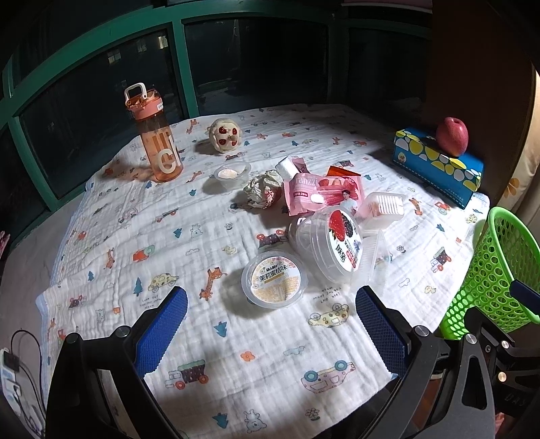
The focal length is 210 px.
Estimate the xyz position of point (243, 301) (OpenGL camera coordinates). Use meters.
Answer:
(-0.031, -0.086, -0.239)

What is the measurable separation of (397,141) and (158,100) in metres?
0.53

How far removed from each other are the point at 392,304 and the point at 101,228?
547mm

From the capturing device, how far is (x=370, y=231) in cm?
28.3

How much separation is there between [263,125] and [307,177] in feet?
1.36

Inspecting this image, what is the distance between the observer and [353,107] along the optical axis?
75.4 centimetres

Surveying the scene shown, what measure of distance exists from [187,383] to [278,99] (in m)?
0.86

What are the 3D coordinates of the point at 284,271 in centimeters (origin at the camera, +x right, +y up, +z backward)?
(1.7, -4.6, -22.3)

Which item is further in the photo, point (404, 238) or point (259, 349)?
point (404, 238)

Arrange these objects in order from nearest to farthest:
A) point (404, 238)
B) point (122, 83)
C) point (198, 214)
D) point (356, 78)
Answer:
point (404, 238) < point (198, 214) < point (122, 83) < point (356, 78)

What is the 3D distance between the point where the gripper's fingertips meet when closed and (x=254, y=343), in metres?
0.12

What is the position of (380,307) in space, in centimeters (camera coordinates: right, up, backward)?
(5.3, -3.7, -8.4)

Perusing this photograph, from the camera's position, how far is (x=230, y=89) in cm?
58.1

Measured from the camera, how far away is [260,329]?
213 millimetres

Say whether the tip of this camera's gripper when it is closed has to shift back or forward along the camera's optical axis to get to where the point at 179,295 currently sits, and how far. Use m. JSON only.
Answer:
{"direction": "back", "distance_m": 0.028}

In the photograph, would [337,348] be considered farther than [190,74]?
No

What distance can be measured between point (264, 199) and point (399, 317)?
0.874 ft

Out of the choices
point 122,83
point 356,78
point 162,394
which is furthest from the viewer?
point 356,78

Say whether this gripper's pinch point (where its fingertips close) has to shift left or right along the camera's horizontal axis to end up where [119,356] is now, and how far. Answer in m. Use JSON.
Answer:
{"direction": "left", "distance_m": 0.053}

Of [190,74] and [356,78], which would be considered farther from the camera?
[356,78]

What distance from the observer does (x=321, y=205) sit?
0.30m

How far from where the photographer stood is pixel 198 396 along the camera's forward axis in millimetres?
158

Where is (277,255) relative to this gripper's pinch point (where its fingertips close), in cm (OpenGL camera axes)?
(1.0, 0.5, -10.7)

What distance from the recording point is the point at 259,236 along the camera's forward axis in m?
0.30

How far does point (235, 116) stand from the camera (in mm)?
634

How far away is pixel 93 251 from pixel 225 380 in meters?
0.34

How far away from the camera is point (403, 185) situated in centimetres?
36.8
